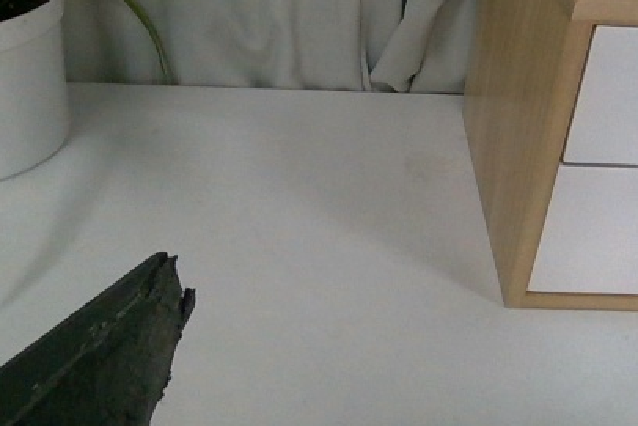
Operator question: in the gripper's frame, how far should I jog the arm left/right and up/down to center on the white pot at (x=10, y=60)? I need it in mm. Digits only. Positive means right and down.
-269, 93
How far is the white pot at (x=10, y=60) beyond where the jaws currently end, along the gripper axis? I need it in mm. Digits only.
339
